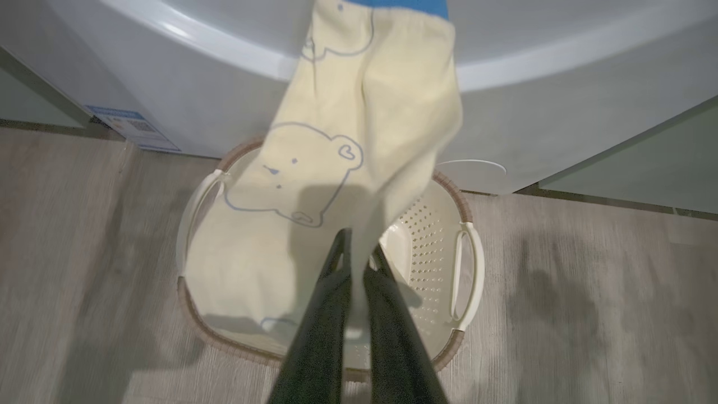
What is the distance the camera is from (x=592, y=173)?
1.128 ft

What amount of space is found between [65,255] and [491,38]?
655 millimetres

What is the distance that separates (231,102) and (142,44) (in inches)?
3.49

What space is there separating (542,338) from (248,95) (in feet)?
1.814

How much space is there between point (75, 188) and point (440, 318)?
62.4cm

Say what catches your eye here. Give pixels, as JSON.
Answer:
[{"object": "bear-print garment", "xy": [314, 169]}]

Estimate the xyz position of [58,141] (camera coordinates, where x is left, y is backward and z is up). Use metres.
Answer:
(0.557, -0.481, 0.104)

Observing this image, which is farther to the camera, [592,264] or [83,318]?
[592,264]

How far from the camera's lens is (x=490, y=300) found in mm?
448

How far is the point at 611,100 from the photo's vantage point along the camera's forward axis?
215 mm

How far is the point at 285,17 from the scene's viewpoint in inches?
7.92

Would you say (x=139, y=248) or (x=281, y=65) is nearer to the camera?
(x=281, y=65)

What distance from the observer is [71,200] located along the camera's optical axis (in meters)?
0.453

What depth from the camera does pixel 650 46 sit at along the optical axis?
163mm

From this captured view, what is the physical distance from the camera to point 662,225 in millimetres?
533

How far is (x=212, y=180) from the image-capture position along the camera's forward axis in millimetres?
304

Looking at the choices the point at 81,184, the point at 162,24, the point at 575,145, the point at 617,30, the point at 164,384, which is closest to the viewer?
the point at 617,30

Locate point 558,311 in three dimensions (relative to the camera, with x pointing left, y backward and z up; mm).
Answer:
(-338, -453, -193)
